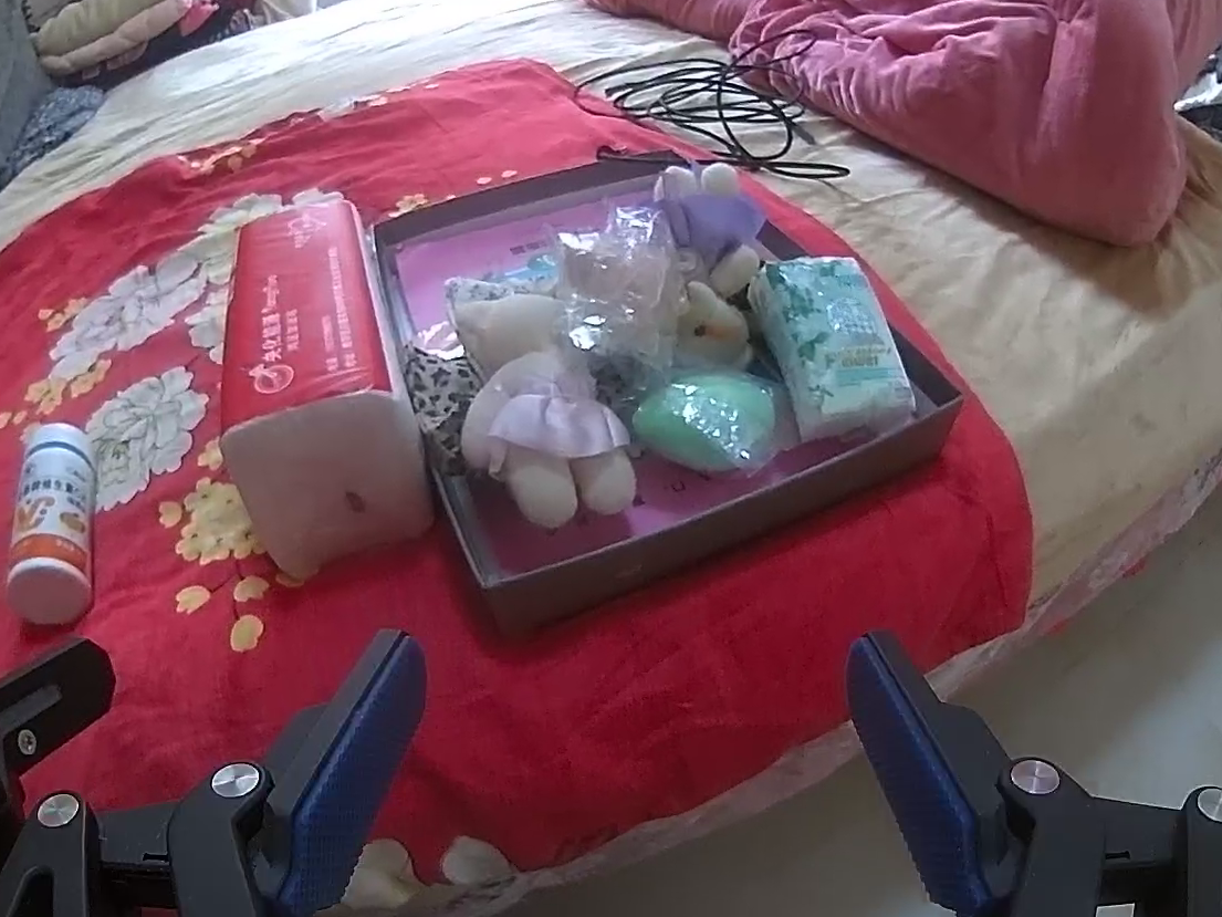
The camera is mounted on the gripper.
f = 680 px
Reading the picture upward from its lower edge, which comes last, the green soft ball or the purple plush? the purple plush
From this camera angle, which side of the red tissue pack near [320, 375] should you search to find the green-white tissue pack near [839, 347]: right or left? right
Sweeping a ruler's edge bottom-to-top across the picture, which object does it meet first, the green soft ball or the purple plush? the green soft ball
